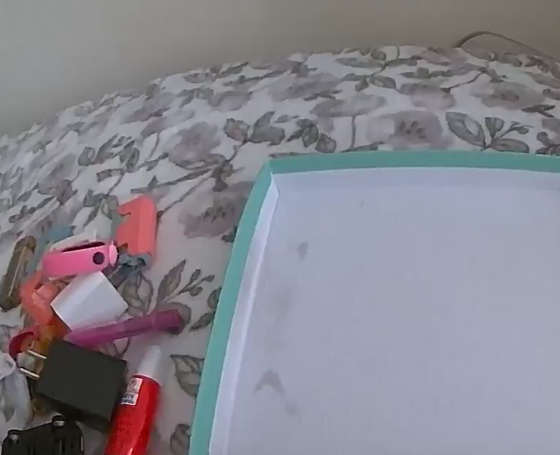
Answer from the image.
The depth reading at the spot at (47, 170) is 20.5 inches.
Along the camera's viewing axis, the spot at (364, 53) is 19.8 inches out.
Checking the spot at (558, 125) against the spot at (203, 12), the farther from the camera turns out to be the spot at (203, 12).
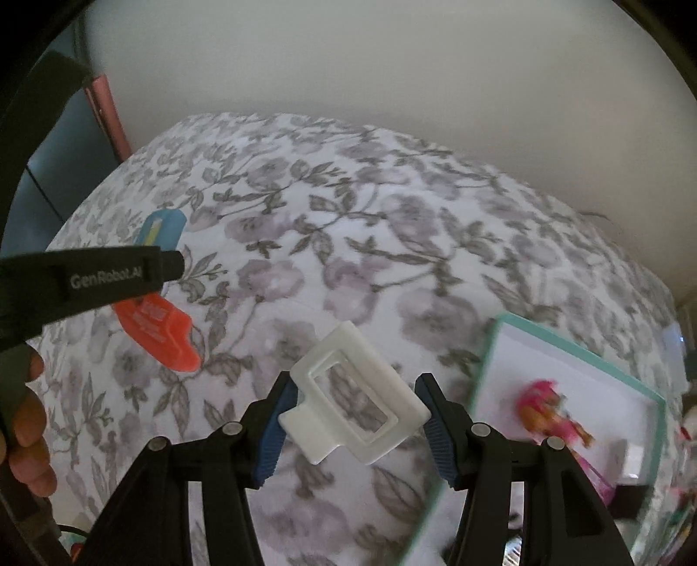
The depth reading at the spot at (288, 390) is 4.0 inches.
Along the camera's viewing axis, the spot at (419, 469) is 6.3 inches out.
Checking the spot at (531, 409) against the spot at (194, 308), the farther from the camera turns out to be the spot at (194, 308).
